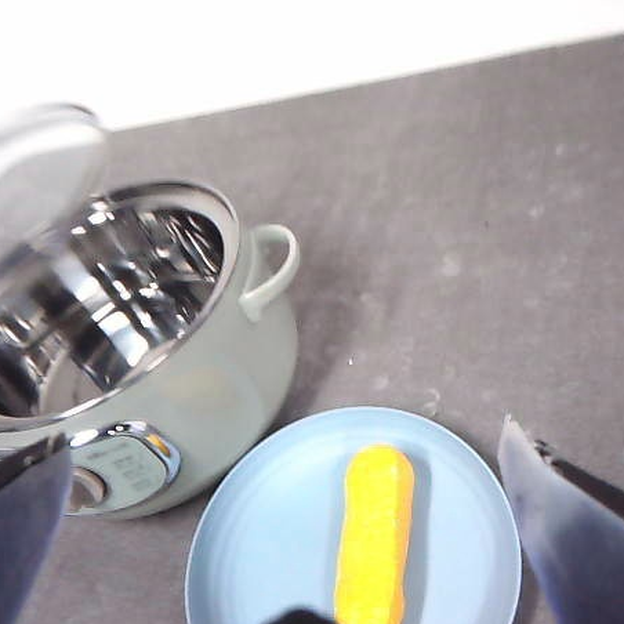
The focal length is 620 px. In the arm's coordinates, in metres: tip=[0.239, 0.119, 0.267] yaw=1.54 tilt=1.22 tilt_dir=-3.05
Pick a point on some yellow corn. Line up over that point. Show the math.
Yellow corn: pixel (380, 479)
Spot straight below the gripper: below the picture
Gap right in the picture: about -0.010 m
Gap up in the picture: about 0.128 m
Picture right, in the arm's axes = (cos(yaw), sin(yaw)) = (cos(1.54), sin(1.54)) = (0.031, 1.000)
Picture up, in the arm's axes = (-sin(yaw), cos(yaw)) = (-1.000, 0.031)
Move = gap right * picture right + gap up * picture up = -0.010 * (0.031, 1.000) + 0.128 * (-1.000, 0.031) = (-0.128, -0.006) m
Target = tip + move = (0.239, 0.119) + (-0.128, -0.006) = (0.111, 0.113) m
Distance to move = sqrt((-0.128)^2 + (-0.006)^2) = 0.128 m
Already lined up (within 0.02 m)? 0.128 >= 0.02, so no
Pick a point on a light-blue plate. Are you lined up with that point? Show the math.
Light-blue plate: pixel (267, 537)
Spot straight below the gripper: below the picture
Gap right in the picture: about -0.093 m
Gap up in the picture: about 0.124 m
Picture right, in the arm's axes = (cos(yaw), sin(yaw)) = (cos(1.54), sin(1.54)) = (0.031, 1.000)
Picture up, in the arm's axes = (-sin(yaw), cos(yaw)) = (-1.000, 0.031)
Move = gap right * picture right + gap up * picture up = -0.093 * (0.031, 1.000) + 0.124 * (-1.000, 0.031) = (-0.127, -0.089) m
Target = tip + move = (0.239, 0.119) + (-0.127, -0.089) = (0.112, 0.030) m
Distance to move = sqrt((-0.127)^2 + (-0.089)^2) = 0.155 m
Lined up (within 0.02 m)? 0.155 >= 0.02, so no
